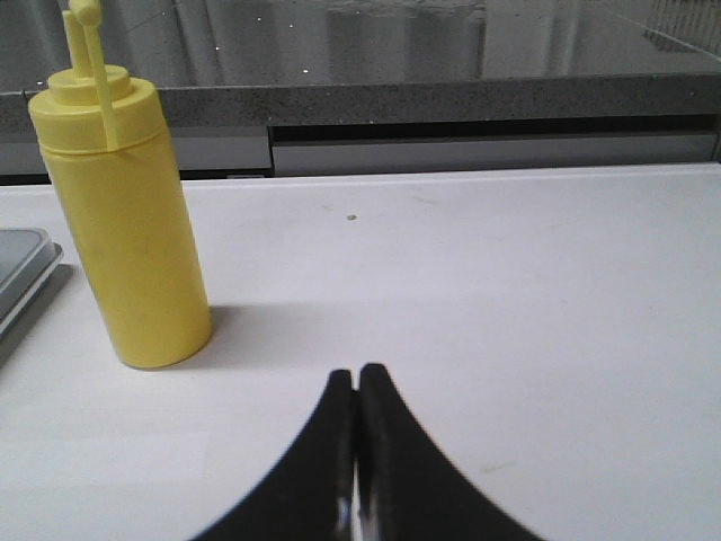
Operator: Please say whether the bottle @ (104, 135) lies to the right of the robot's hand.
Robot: No
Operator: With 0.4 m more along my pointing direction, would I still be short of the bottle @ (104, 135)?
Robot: No
